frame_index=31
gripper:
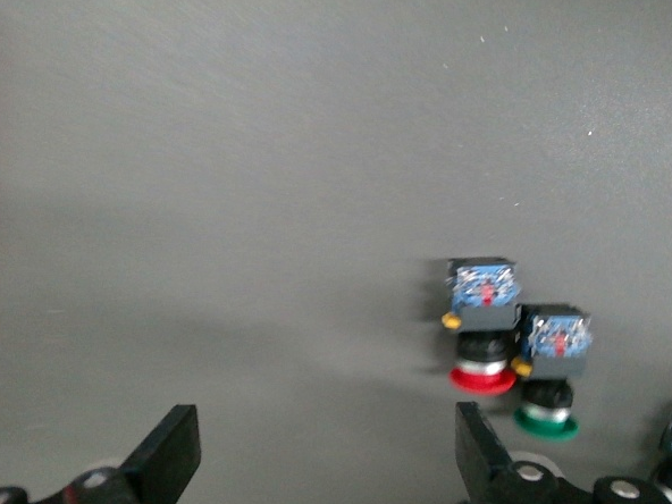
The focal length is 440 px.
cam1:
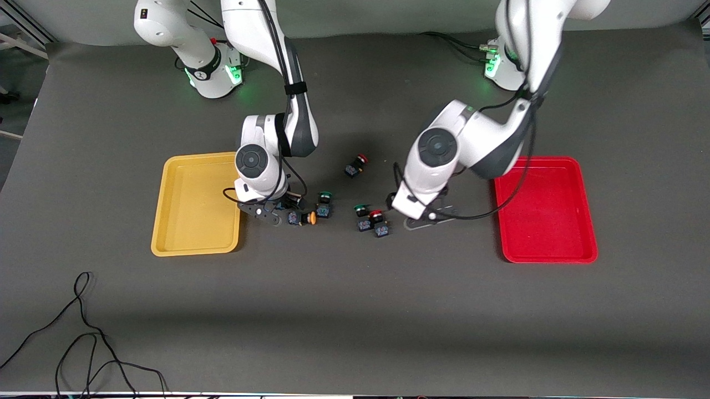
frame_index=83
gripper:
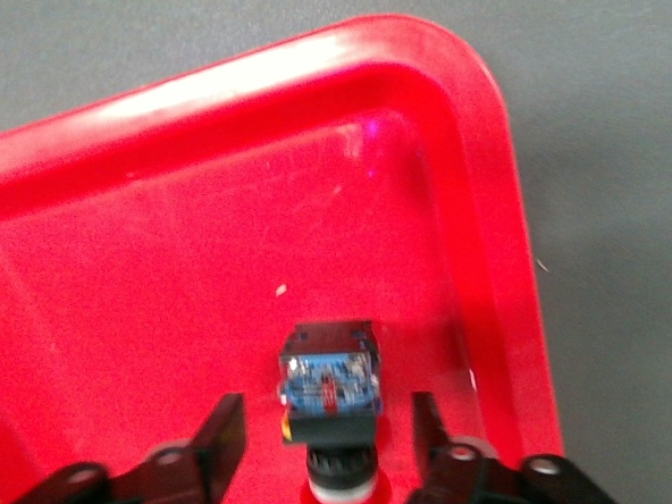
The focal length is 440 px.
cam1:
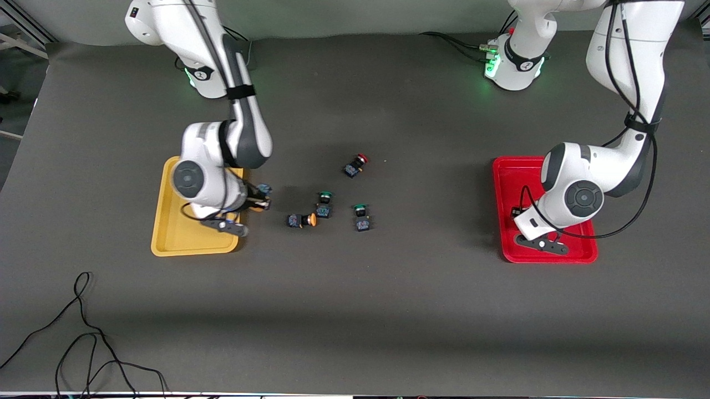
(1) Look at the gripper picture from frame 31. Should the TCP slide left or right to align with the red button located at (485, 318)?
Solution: right
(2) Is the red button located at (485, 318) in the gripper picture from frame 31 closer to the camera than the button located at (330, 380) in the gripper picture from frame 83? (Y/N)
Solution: N
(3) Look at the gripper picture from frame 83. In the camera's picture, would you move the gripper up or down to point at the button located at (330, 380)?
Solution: up
